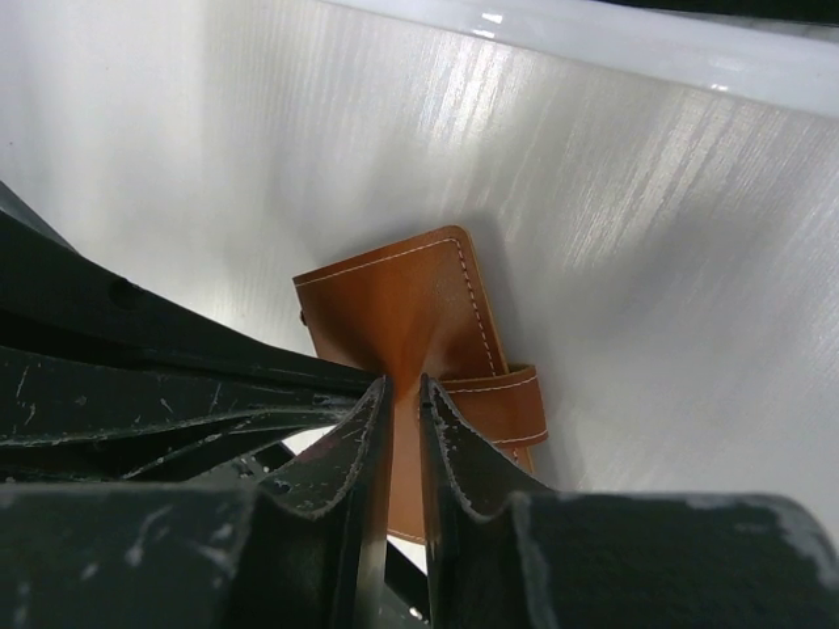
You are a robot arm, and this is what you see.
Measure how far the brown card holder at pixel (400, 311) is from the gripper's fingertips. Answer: Around 2.4cm.
